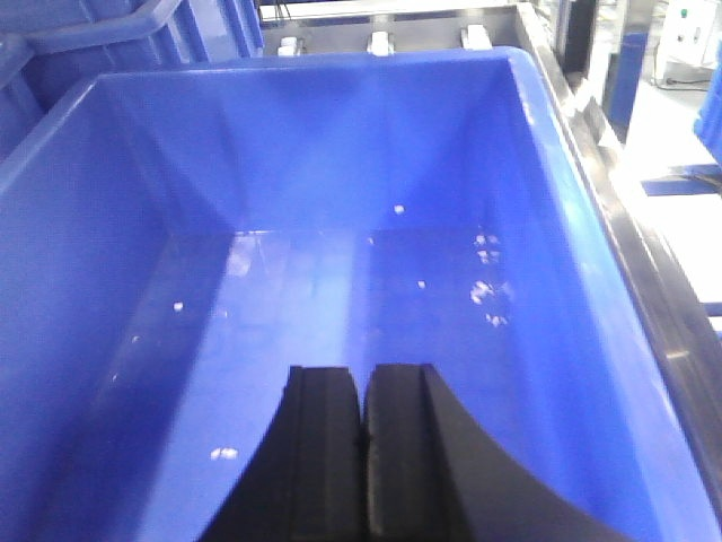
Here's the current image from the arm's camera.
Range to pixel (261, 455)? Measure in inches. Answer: Roughly 3.4 in
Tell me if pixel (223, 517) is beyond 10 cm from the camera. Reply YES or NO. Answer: NO
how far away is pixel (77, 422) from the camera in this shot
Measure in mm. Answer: Roughly 407 mm
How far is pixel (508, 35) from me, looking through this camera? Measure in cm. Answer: Roughly 88.4 cm
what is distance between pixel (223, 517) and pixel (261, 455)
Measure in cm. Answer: Roughly 1.4 cm
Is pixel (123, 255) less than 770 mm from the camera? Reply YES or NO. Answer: YES
